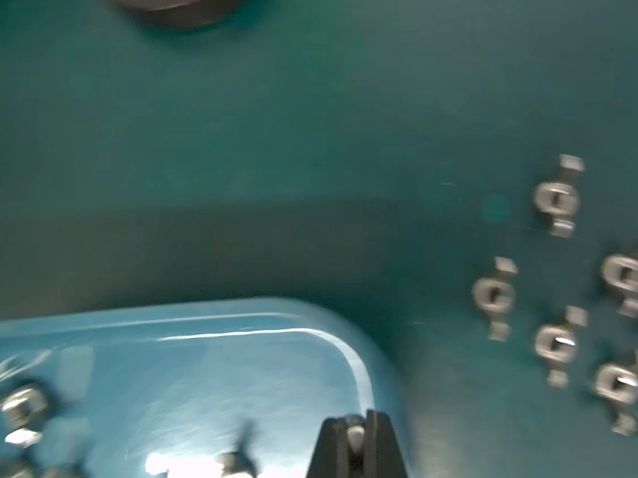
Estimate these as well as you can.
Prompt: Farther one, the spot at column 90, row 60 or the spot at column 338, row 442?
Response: the spot at column 90, row 60

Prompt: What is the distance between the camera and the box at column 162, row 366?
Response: 0.202 m

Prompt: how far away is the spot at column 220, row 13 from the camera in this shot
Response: 0.216 m

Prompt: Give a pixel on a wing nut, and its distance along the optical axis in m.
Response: column 354, row 433, 0.090 m

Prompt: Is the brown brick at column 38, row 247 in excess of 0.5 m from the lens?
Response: can't see any brown brick

